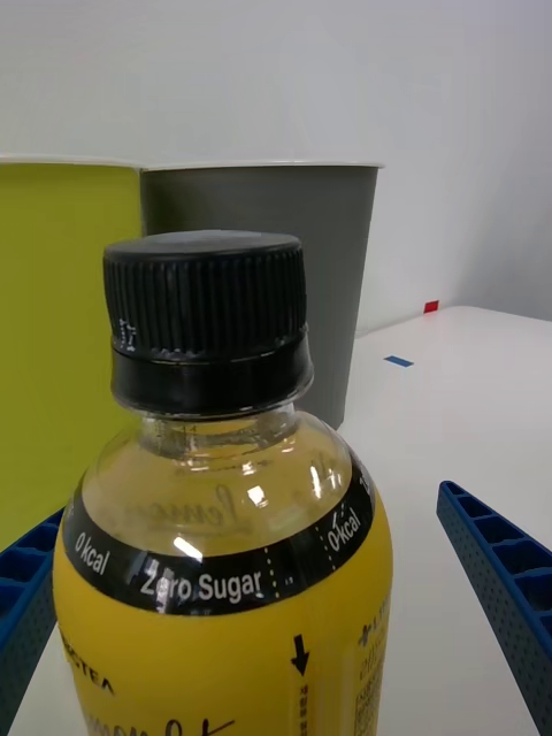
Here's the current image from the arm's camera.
point [531, 666] depth estimate:
3.5 inches
depth at point [53, 225]:
8.2 inches
farther from lens, point [59, 24] or point [498, 366]:
Point [498, 366]
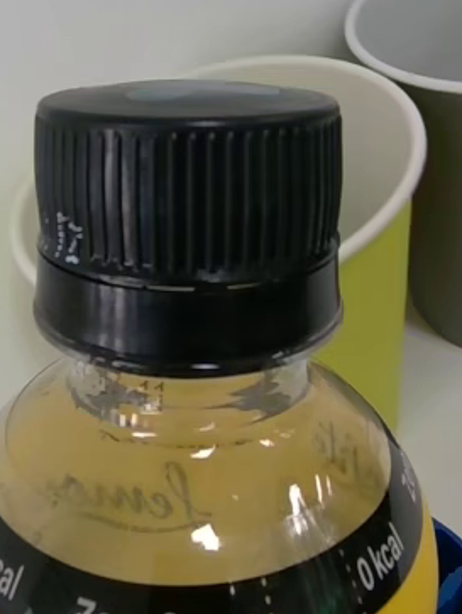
point [357, 43] depth estimate:
14.8 inches
depth at point [93, 36]:
14.5 inches
farther from lens, point [429, 263] or point [408, 151]:
Point [429, 263]
